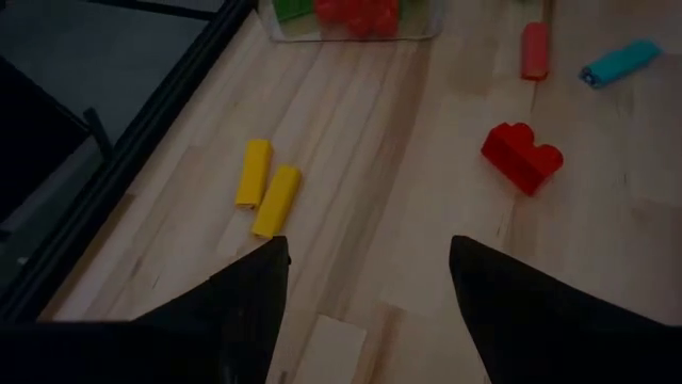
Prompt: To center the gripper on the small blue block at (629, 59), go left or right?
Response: My answer: right.

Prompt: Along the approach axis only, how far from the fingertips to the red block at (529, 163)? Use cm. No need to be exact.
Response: That'd be 19 centimeters.

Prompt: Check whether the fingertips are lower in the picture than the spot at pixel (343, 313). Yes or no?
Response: No.

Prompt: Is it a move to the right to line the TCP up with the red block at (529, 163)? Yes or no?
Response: yes

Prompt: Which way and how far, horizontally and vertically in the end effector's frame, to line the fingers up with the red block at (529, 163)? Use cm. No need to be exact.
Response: Aligning the claw with the red block at (529, 163) in gripper coordinates takes 15 centimeters to the right and 2 centimeters down.

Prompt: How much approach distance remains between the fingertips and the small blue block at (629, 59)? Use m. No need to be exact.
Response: That'd be 0.29 meters.

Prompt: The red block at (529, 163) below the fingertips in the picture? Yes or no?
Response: No.

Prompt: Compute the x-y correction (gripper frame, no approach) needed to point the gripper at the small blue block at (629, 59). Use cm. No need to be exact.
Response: It's 29 centimeters to the right and 7 centimeters up.

